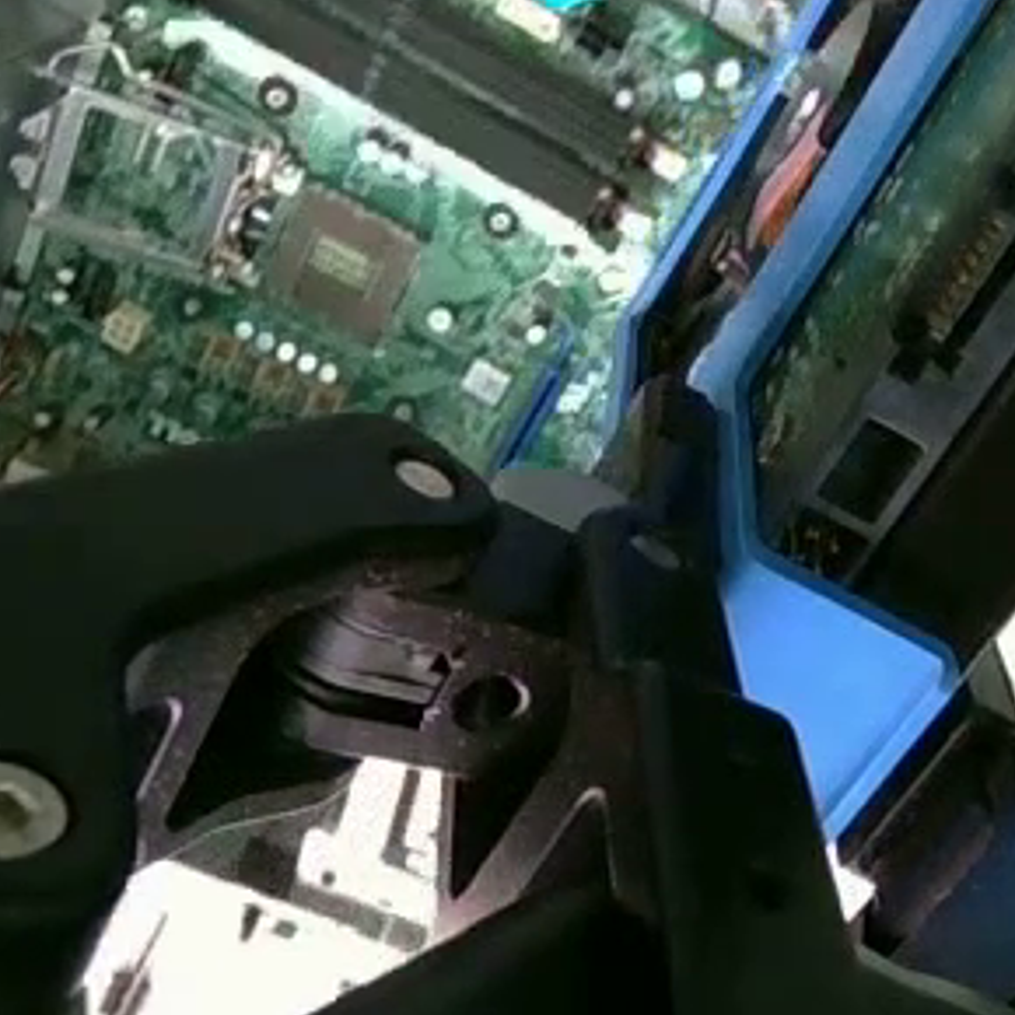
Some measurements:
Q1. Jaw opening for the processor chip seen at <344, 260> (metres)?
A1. 0.040 metres

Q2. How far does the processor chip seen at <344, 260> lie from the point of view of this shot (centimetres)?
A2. 43.8 centimetres

